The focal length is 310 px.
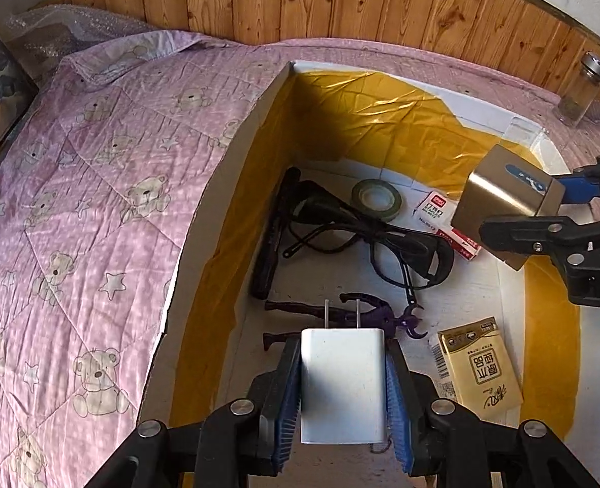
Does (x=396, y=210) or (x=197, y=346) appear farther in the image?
(x=396, y=210)

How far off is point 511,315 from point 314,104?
0.251m

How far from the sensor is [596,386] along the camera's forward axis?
0.331 ft

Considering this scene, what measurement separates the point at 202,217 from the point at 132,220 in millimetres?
190

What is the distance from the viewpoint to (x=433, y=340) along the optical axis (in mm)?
213

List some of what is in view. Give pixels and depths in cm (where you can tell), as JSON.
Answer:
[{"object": "white two-pin plug adapter", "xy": [343, 382], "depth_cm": 9.4}, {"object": "metal lid", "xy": [595, 66]}]

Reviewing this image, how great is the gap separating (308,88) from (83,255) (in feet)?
0.872

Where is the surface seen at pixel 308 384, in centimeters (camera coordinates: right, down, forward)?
(0.2, 4.6, 9.6)

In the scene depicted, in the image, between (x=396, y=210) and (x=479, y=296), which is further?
(x=396, y=210)

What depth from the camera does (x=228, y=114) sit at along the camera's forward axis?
0.378m

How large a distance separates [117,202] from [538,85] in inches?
32.97

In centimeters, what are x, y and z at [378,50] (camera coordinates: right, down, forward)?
(13.9, -38.0, 51.0)

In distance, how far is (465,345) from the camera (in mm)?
192

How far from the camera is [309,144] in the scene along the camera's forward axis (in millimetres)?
289

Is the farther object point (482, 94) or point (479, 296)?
point (482, 94)

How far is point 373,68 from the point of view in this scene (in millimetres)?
467

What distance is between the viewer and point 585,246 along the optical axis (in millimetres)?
86

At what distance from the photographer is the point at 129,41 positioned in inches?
17.02
